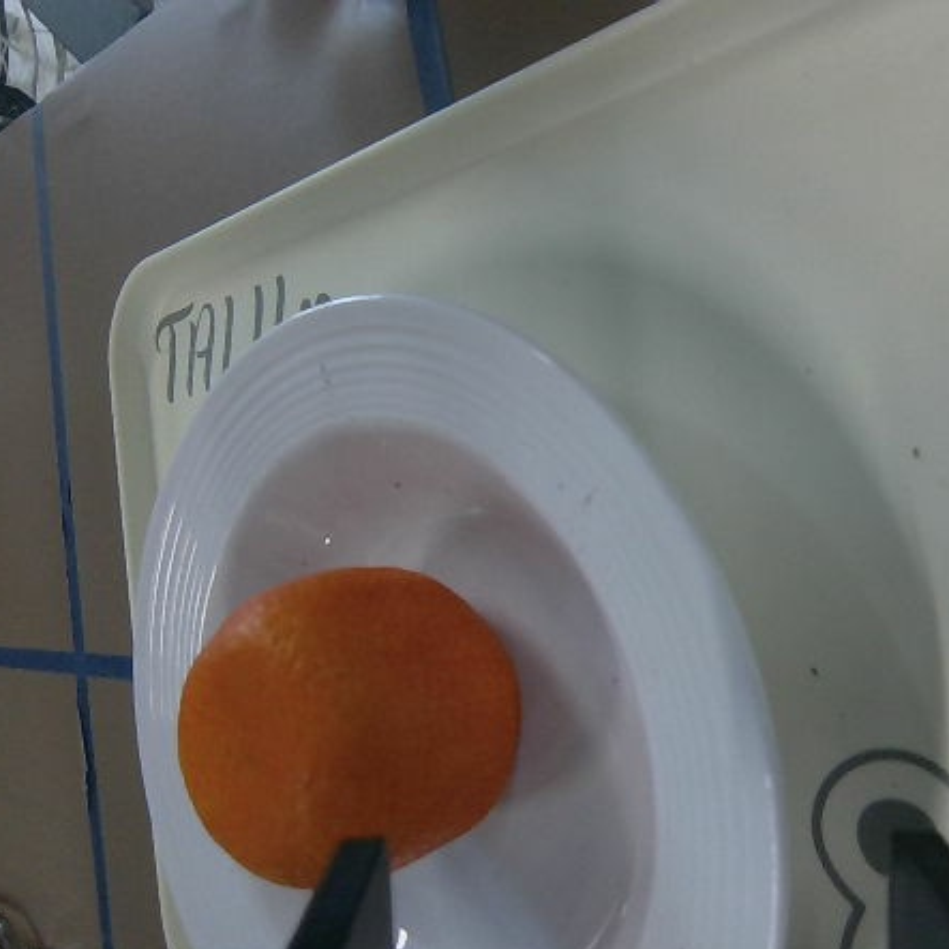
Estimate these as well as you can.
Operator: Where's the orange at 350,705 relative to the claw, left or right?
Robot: left
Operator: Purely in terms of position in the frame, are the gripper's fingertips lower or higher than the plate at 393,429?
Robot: lower
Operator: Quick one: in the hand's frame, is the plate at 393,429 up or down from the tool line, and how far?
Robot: up by 2.8 inches
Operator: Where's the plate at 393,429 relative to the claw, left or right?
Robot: left
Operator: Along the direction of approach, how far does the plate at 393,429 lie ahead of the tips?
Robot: 3.3 inches
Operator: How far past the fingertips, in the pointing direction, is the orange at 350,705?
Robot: 2.2 inches
